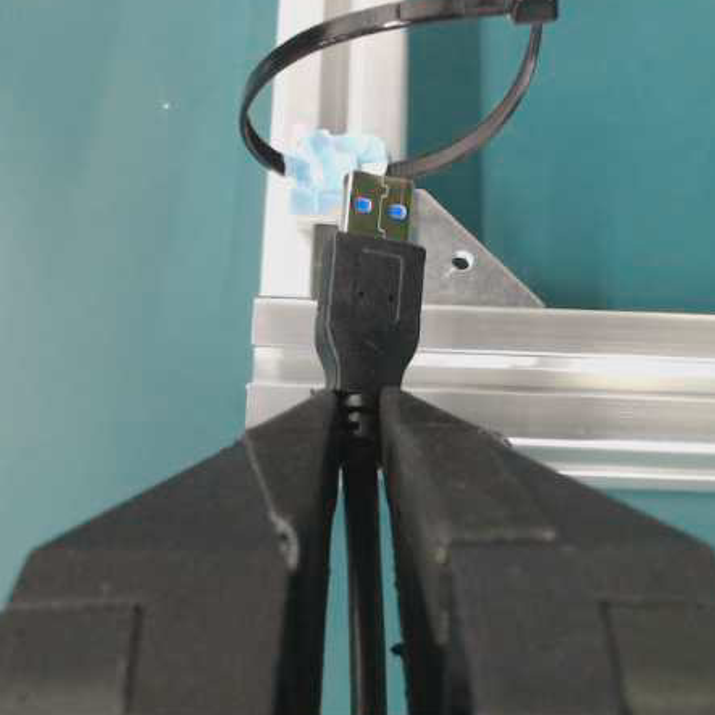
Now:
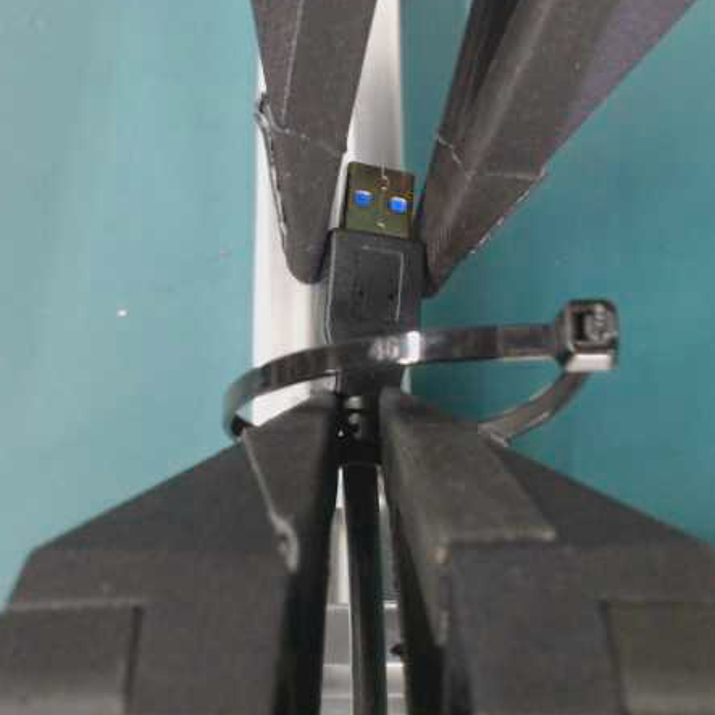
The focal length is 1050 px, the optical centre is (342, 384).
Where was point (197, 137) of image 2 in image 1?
out of view
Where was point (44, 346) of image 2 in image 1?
[98, 130]
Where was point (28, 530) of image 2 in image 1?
[78, 274]
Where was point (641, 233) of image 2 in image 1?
[632, 51]
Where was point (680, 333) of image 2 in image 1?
[663, 133]
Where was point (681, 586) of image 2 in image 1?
on the gripper
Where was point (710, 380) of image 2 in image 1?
[690, 172]
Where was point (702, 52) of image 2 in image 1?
out of view
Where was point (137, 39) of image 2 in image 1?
out of view
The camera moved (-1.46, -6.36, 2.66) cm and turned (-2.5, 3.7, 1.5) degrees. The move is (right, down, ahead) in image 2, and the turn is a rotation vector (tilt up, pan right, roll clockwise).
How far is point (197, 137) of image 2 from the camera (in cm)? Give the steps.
Same point in image 1: out of view, so can't triangulate
Depth ≈ 24.1 cm
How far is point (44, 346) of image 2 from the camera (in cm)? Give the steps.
Same point in image 1: (98, 130)
Lens distortion: small
With the camera's turn undone = (98, 130) rotated by (2.5, -3.7, -1.5) degrees = (15, 84)
Disparity in y = 84 - 346 = -262 px
Pixels from centre = 84 - 384 = -300 px
Depth = (focal length × move down - pixels from centre × move ahead) / disparity = (1050 × (-6.36) - (-300) × 2.66) / (-262) = (-6678 - (-798)) / (-262) = -5880 / (-262) = 22.4 cm
